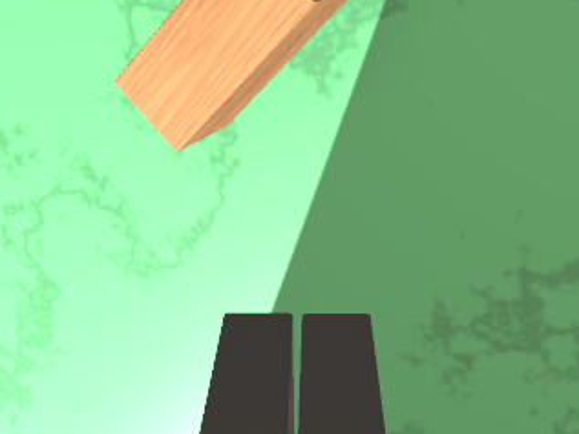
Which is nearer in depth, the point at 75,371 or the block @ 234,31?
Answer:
the block @ 234,31
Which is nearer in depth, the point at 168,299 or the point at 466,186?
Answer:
the point at 466,186
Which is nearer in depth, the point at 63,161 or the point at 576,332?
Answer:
the point at 576,332
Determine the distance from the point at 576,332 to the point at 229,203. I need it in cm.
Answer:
16.3 centimetres
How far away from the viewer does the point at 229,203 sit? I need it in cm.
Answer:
40.6 centimetres
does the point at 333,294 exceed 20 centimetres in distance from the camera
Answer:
yes
